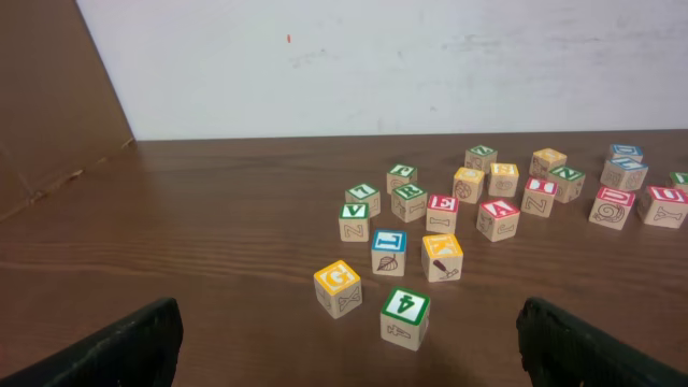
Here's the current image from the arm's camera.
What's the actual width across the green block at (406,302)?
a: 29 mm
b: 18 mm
a: 29 mm
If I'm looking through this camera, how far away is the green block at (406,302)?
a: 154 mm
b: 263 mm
b: 263 mm
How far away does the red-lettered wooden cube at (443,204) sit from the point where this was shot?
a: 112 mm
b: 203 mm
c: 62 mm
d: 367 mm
d: 367 mm
